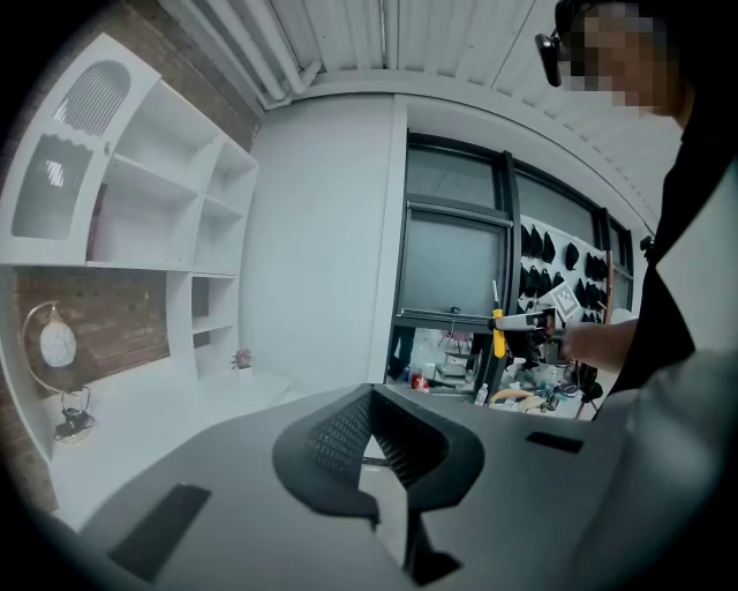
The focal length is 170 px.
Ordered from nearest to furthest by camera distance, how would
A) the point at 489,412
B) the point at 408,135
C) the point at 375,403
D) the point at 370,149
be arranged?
the point at 489,412, the point at 375,403, the point at 370,149, the point at 408,135

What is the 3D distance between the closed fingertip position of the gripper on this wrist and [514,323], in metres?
0.31

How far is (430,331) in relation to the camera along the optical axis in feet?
4.45

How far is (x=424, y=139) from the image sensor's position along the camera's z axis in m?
1.19

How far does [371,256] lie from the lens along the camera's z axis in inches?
37.00

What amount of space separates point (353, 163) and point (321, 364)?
1252 millimetres

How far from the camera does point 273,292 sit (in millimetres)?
981

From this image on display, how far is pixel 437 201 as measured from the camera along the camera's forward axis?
3.785 feet

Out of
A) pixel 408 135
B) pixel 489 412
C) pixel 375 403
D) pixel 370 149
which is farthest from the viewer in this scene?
pixel 408 135

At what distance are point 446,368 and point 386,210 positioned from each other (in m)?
1.37

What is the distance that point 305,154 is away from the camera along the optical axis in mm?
944

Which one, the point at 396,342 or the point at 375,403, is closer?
the point at 375,403

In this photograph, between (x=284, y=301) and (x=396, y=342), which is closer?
(x=284, y=301)

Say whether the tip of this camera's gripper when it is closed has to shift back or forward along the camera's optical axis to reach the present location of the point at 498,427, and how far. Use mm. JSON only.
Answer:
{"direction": "back", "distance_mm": 62}

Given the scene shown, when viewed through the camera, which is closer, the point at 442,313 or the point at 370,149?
the point at 370,149

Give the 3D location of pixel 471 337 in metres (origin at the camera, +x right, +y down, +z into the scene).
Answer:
(0.872, 0.361, 1.351)

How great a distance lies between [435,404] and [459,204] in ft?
4.79

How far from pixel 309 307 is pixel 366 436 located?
940 millimetres

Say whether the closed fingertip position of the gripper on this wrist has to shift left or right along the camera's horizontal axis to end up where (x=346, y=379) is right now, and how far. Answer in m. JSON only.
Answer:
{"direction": "left", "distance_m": 0.147}

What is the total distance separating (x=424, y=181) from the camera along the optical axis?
1.29 meters

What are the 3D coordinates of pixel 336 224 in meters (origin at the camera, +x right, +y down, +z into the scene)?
(-0.192, -0.409, 0.943)

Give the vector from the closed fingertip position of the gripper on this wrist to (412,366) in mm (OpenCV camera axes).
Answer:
(357, 555, 1297)

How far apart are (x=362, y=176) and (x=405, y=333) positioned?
3.803 feet

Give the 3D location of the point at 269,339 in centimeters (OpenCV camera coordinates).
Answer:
(-63.7, 28.1, 99.5)

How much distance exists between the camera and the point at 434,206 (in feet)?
3.76

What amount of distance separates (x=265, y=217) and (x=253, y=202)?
0.19 m

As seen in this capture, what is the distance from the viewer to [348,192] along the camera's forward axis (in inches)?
36.73
